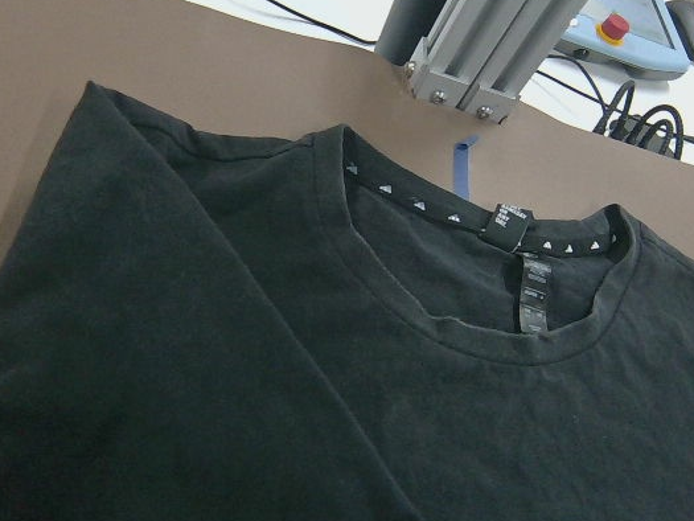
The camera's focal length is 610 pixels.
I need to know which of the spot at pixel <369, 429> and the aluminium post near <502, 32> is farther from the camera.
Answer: The aluminium post near <502, 32>
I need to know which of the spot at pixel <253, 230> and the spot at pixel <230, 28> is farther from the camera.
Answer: The spot at pixel <230, 28>
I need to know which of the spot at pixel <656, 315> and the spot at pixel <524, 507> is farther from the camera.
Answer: The spot at pixel <656, 315>
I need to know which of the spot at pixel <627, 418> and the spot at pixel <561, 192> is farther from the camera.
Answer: The spot at pixel <561, 192>
